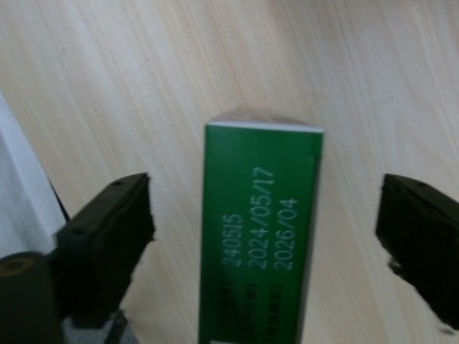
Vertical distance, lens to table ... 212mm
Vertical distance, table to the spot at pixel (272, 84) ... 0mm
